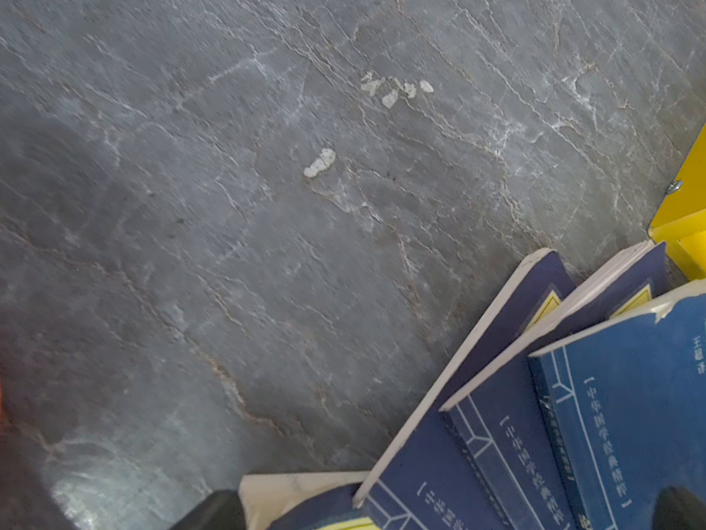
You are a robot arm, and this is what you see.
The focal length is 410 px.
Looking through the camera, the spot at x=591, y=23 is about 24.3 cm away.
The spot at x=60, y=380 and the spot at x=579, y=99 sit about 27.1 cm from each other.
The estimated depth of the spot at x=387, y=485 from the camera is 14.1 cm.
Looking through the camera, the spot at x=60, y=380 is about 15.9 cm away.
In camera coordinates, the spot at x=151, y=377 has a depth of 16.3 cm.
